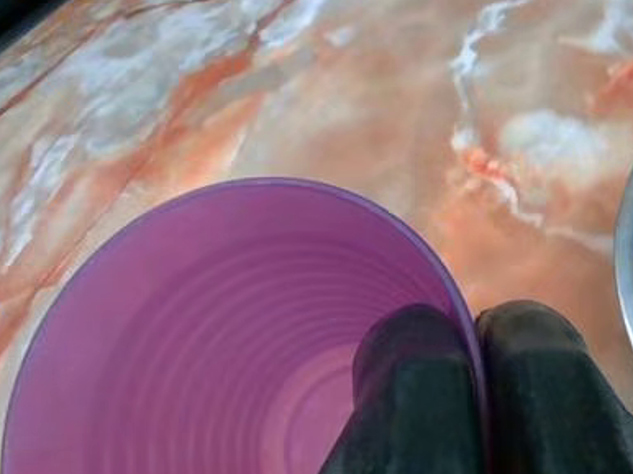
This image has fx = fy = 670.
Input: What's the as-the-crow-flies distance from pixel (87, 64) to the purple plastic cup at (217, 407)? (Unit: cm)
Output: Approximately 39.1 cm.
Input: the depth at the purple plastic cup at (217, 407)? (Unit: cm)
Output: Around 14.3 cm.
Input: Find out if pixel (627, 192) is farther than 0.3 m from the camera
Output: no
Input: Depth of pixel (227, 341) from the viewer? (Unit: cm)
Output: Somewhere near 14.2 cm.
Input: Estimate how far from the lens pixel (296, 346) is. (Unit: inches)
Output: It's roughly 5.9 in from the lens.
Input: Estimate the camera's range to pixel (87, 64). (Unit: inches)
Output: I'd say 18.7 in.
